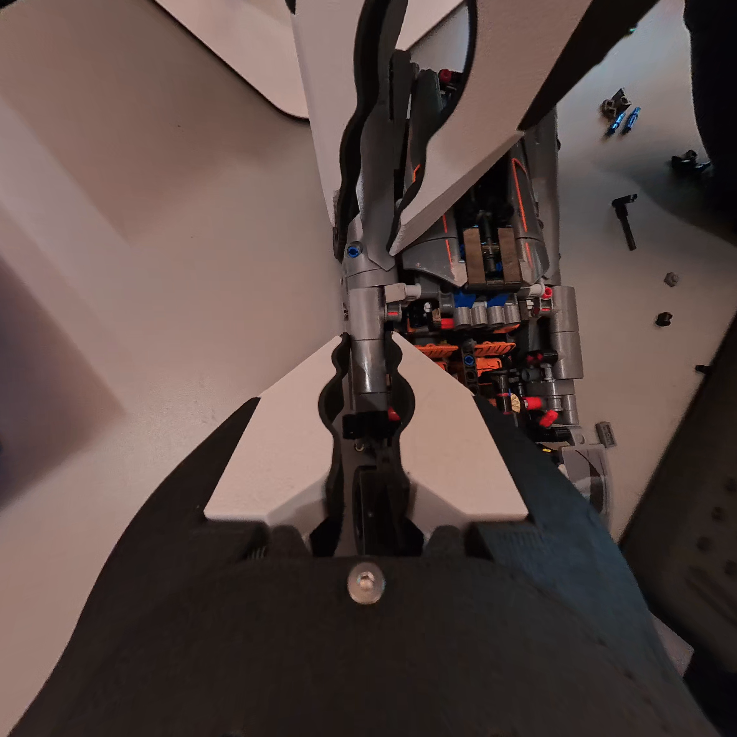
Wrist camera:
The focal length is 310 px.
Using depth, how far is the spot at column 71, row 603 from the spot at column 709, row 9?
45.4 cm
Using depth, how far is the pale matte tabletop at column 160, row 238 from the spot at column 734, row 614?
40.6 cm
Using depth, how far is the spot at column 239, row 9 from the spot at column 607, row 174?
29.1 cm
